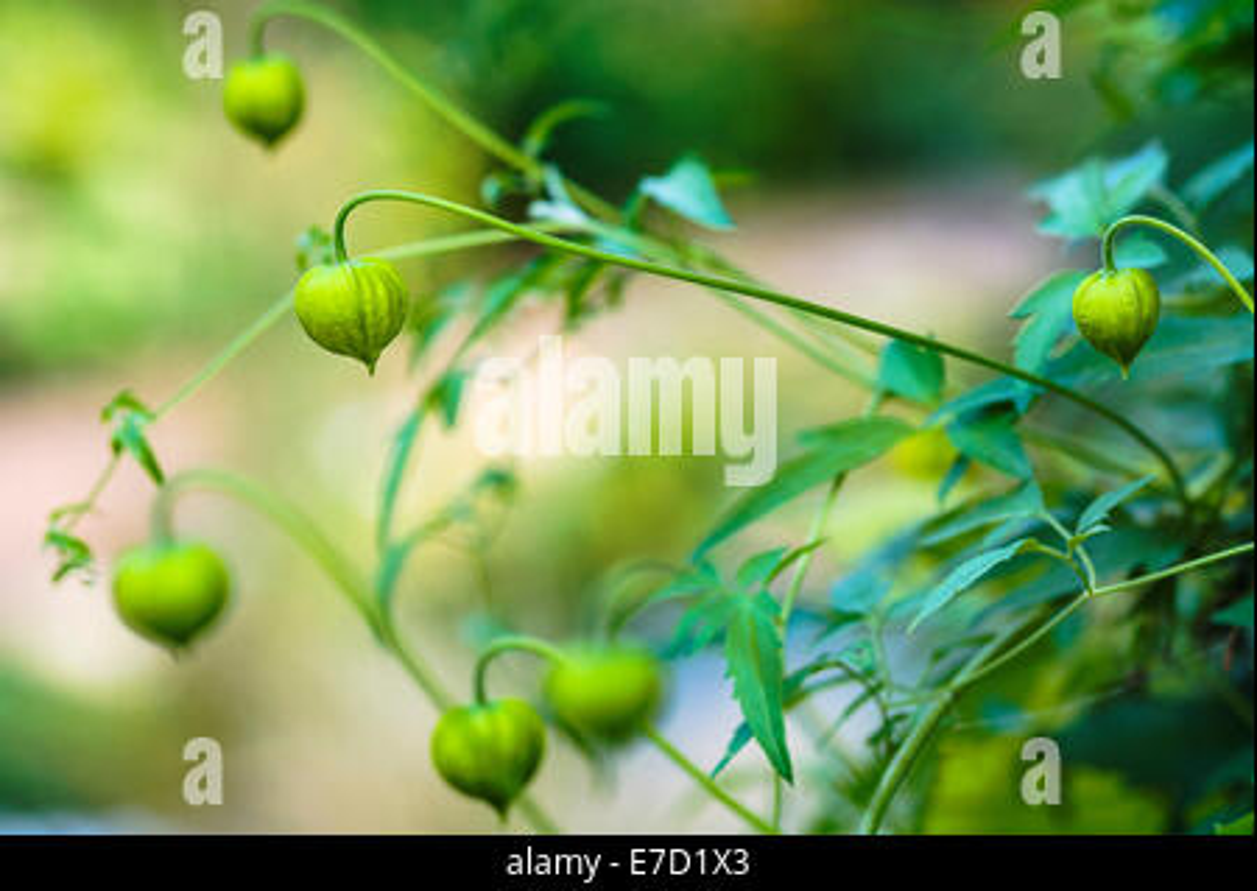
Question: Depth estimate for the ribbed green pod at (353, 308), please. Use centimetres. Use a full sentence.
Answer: The ribbed green pod at (353, 308) appears at a camera distance of 36.0 cm.

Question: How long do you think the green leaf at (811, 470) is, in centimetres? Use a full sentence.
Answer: In real life, the green leaf at (811, 470) is about 4.4 cm long.

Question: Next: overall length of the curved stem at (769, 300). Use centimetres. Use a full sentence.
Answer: The actual length of the curved stem at (769, 300) is close to 13.5 cm.

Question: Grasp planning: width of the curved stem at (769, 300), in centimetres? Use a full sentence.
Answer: The width across the curved stem at (769, 300) works out to 0.2 cm.

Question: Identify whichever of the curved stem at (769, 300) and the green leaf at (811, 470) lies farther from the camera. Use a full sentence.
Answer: Measured from the camera, the farther of the curved stem at (769, 300) and the green leaf at (811, 470) is the green leaf.

